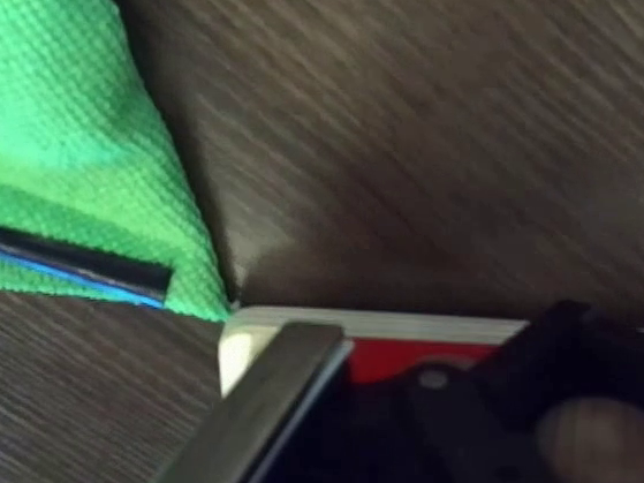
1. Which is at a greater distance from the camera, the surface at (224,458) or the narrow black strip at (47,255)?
The narrow black strip at (47,255), I'd say.
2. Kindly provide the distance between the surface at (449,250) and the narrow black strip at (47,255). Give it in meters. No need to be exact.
They're about 0.08 m apart.
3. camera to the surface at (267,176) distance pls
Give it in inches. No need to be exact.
The surface at (267,176) sits about 7 in away.
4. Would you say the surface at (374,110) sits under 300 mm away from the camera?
yes
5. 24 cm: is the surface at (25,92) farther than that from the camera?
no
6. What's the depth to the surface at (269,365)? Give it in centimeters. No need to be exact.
13 cm, roughly.
